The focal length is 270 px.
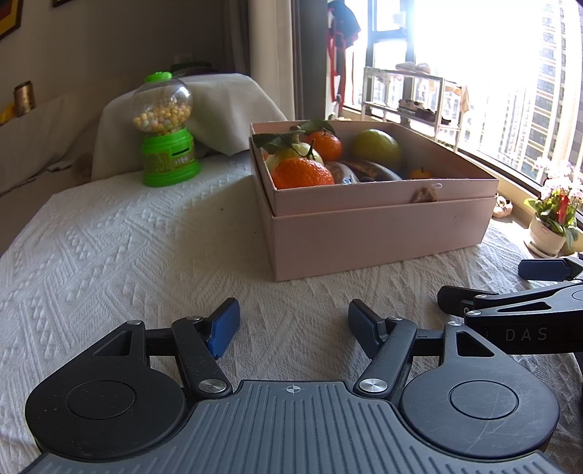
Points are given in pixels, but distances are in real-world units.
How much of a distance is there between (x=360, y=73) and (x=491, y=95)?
1645 mm

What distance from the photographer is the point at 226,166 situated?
0.37 m

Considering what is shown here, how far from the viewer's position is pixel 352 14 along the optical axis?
109.0 centimetres

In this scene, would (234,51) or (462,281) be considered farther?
(234,51)

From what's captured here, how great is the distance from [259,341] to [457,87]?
2.14m

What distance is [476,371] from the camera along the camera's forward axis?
0.186ft

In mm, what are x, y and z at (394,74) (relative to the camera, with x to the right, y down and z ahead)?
(849, -1374, 1833)

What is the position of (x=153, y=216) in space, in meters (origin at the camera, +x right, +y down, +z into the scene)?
(-0.146, -0.026, 0.260)

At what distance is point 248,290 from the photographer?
0.18 m

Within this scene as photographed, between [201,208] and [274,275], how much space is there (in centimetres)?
13.3

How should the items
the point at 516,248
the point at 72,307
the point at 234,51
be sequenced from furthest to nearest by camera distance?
the point at 234,51
the point at 516,248
the point at 72,307

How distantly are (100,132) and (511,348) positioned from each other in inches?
19.73

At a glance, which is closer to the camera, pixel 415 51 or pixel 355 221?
pixel 355 221

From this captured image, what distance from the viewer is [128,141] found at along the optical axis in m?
0.34

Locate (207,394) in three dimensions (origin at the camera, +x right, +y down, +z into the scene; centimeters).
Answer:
(-2.1, 3.8, 5.7)

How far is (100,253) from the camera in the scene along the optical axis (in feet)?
0.68

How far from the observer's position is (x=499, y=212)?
1321 mm

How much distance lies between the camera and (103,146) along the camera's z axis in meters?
0.33

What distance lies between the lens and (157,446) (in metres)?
0.04

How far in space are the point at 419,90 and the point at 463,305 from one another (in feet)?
8.41

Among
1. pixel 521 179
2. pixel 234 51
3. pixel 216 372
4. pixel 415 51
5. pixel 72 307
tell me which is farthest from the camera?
pixel 415 51

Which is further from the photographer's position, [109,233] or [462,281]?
[109,233]

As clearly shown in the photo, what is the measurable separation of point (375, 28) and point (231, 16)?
280.6 cm
